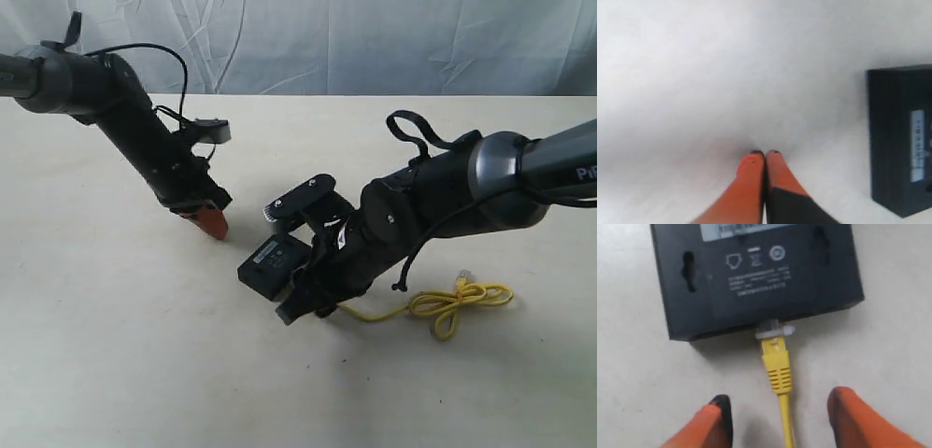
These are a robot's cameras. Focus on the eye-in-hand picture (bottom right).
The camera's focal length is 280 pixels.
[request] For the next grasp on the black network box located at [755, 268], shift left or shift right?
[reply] Left.
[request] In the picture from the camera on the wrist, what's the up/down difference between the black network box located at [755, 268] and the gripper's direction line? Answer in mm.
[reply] Up: 60 millimetres.
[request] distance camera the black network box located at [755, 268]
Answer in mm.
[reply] 113 millimetres.
